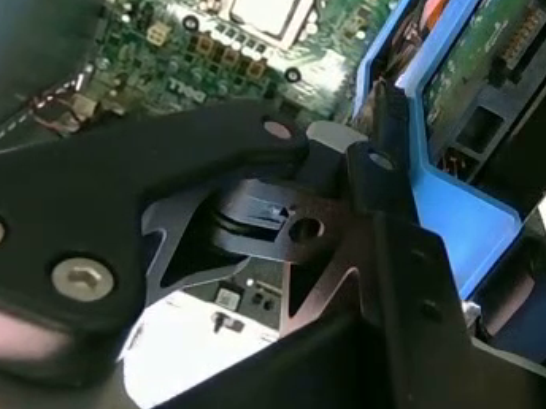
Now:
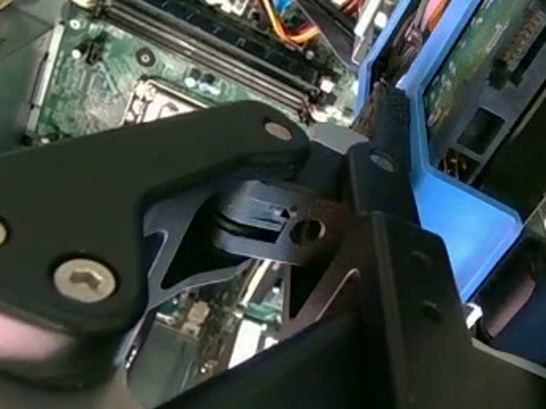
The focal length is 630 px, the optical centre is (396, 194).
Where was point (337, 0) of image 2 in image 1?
out of view
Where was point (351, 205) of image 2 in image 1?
on the gripper
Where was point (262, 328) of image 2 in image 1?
hidden
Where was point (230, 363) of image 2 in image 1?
hidden
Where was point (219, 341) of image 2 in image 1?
hidden
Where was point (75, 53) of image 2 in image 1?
out of view
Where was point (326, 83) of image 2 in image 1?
out of view
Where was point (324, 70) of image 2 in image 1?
out of view
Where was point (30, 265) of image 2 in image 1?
on the gripper
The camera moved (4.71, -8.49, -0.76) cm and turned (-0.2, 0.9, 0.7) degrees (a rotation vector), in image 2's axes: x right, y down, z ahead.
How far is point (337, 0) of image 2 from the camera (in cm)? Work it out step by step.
In image 1: out of view, so can't triangulate
Depth by eye ≈ 32.9 cm
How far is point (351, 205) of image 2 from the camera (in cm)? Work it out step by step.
In image 1: it moves with the camera, so can't triangulate
Depth by eye ≈ 10.4 cm
